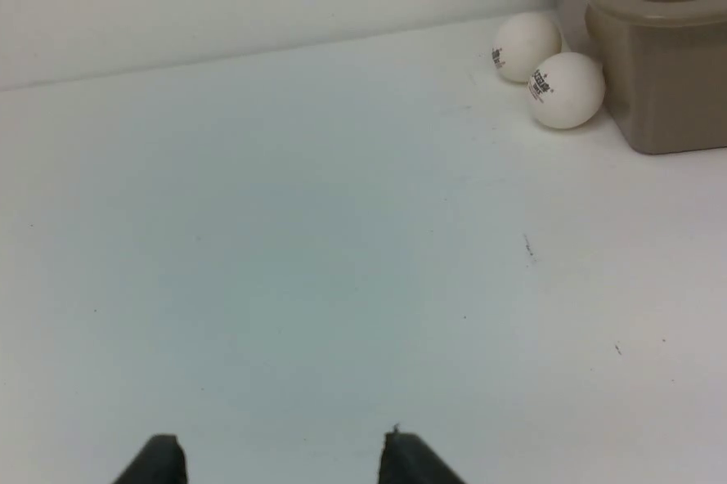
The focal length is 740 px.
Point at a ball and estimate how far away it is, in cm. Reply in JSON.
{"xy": [567, 80], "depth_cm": 39.8}
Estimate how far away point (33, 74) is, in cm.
56.8
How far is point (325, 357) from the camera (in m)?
0.317
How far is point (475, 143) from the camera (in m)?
0.428
